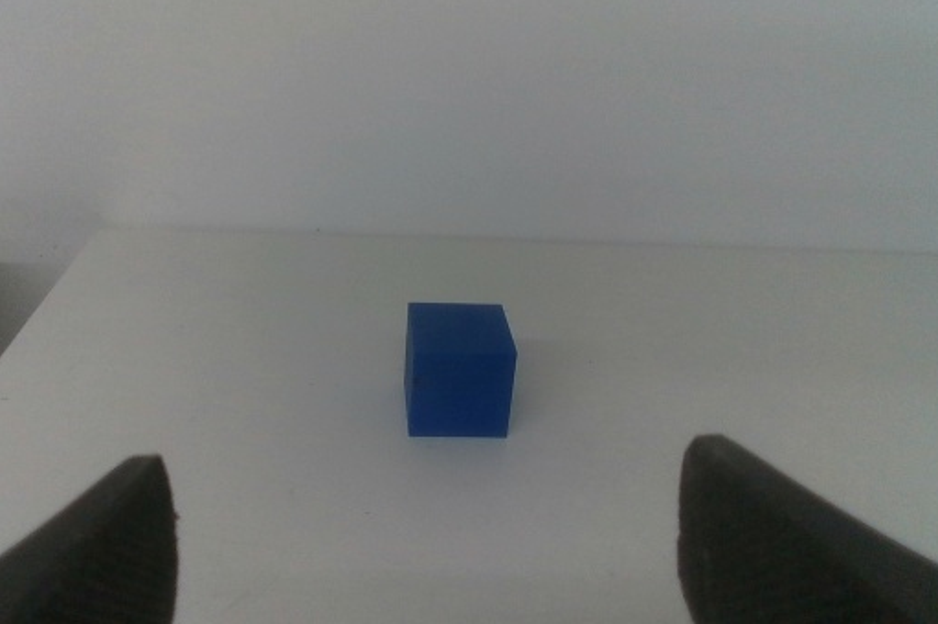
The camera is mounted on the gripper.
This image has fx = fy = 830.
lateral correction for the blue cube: Right
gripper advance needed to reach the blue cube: 9.9 in
